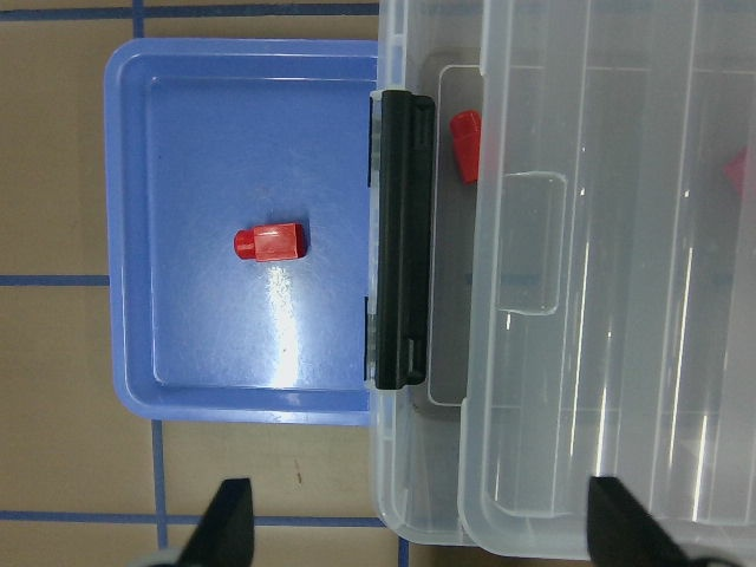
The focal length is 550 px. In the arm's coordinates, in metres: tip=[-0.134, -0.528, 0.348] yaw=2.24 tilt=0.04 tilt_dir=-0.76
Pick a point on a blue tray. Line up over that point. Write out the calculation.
Blue tray: pixel (232, 135)
Spot straight below the gripper: (411, 347)
Error right in the image: about -0.156 m
Error up in the image: about 0.157 m
Image right, in the arm's axes = (cos(yaw), sin(yaw)) = (cos(2.24), sin(2.24)) = (-0.620, 0.784)
Image up, in the arm's axes = (-sin(yaw), cos(yaw)) = (-0.784, -0.620)
Move = error right * image right + error up * image up = -0.156 * (-0.620, 0.784) + 0.157 * (-0.784, -0.620) = (-0.026, -0.220) m
New position = tip + move = (-0.134, -0.528) + (-0.026, -0.220) = (-0.160, -0.748) m
Distance to move = sqrt((-0.026)^2 + (-0.220)^2) = 0.222 m
Lined up before moving (within 0.02 m)? 0.222 >= 0.02, so no
